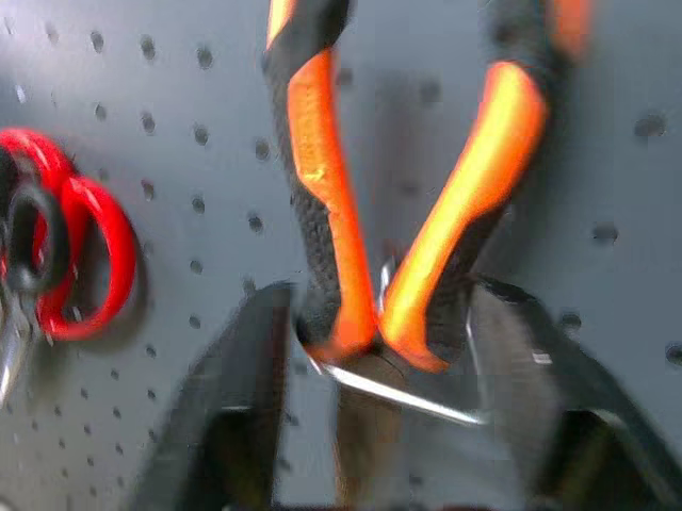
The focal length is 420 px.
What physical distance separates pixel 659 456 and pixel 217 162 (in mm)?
132

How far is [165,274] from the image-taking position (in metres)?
0.165

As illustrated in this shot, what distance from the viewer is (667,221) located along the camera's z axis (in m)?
0.097

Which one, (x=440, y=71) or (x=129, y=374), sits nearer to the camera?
(x=440, y=71)

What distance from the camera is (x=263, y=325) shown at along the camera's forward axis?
80mm

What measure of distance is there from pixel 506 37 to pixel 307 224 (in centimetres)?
5.0

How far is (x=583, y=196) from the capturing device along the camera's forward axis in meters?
0.100

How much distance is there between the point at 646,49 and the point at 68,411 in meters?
0.282

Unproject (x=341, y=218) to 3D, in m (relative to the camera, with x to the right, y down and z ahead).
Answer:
(0.001, -0.007, 0.081)

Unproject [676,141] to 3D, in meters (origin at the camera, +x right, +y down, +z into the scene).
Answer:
(0.075, -0.025, 0.092)

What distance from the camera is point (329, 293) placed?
8.5 centimetres

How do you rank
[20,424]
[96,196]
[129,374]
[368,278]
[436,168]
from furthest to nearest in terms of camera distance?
[20,424] → [129,374] → [96,196] → [436,168] → [368,278]

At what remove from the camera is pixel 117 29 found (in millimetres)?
143

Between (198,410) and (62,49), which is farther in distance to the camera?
(62,49)

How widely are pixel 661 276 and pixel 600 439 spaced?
0.059m

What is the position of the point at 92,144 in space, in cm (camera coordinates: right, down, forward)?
(-9.5, -4.3, 16.2)

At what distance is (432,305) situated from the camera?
8.4 cm

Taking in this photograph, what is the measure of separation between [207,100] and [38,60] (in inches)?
3.31

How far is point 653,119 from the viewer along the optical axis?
0.092 metres

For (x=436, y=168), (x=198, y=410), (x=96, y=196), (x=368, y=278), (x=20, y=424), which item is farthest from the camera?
(x=20, y=424)

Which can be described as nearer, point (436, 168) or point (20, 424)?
point (436, 168)

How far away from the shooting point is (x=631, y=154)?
0.311 ft

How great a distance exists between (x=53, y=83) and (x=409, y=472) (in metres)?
0.196
